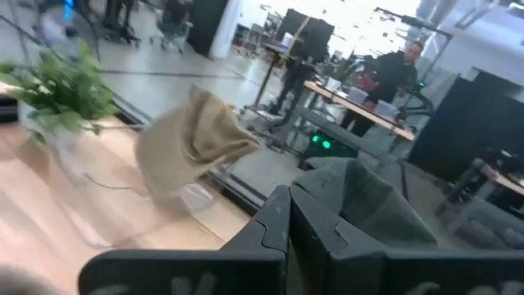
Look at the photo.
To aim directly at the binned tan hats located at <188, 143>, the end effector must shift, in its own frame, down.
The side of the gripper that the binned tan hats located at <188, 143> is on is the left.
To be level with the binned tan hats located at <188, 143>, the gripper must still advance 14.2 inches.
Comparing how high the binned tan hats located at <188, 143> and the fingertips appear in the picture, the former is higher.
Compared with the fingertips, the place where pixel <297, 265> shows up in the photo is lower.
